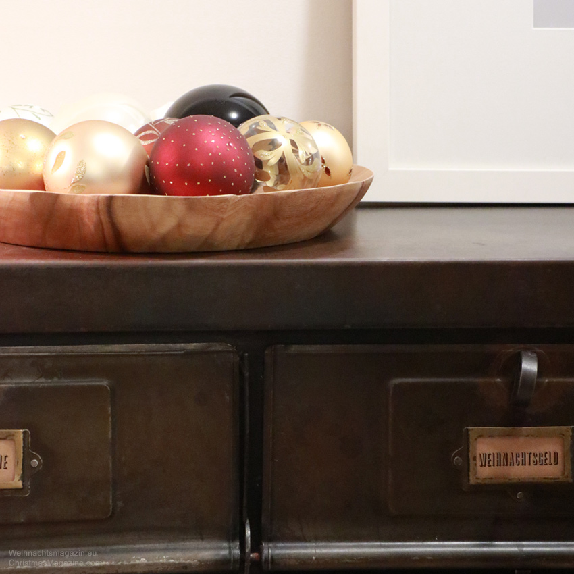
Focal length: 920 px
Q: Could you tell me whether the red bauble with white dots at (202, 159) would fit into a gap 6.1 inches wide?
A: yes
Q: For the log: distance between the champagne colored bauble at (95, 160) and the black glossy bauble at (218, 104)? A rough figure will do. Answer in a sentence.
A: I get 7 inches.
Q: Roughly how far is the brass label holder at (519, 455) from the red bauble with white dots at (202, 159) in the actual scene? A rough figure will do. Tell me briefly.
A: Best guess: 13 inches.
